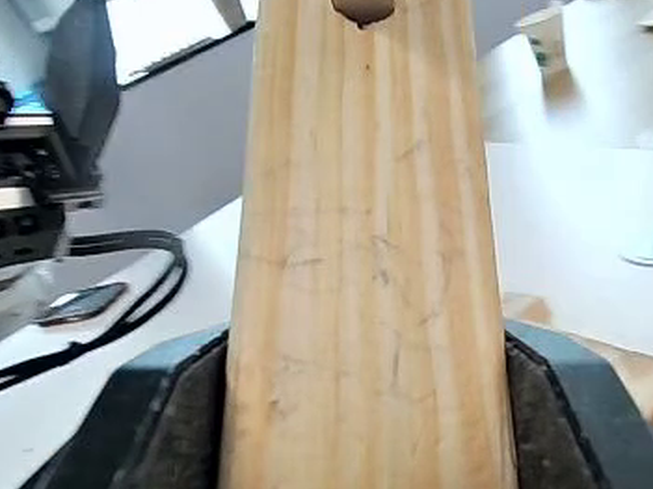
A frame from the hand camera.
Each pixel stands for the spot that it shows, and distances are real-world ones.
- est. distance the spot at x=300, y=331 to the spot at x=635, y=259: 0.38m.
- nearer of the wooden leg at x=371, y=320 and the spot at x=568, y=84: The wooden leg at x=371, y=320.
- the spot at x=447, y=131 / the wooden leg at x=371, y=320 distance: 0.04m.
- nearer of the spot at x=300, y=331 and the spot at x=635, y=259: The spot at x=300, y=331.
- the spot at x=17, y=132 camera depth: 0.22m.
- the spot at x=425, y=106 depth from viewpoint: 0.10m.
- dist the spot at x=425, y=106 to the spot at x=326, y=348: 0.05m.
